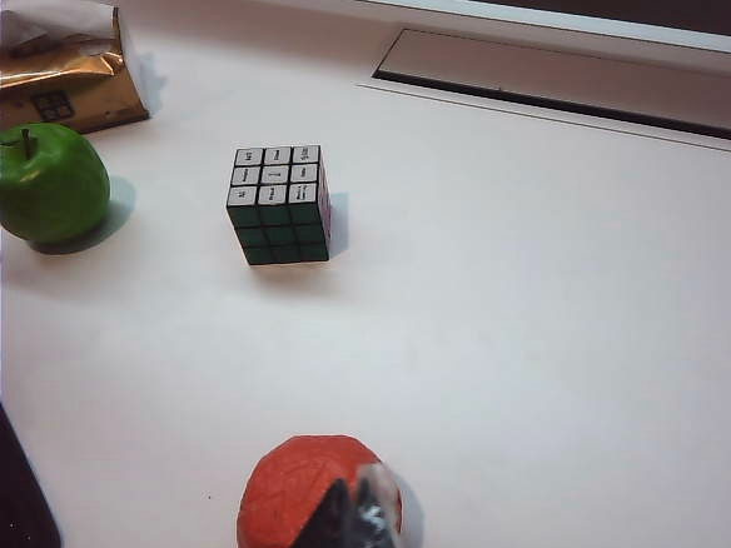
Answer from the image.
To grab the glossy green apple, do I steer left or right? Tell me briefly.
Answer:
To reach the glossy green apple, the hand has to go left.
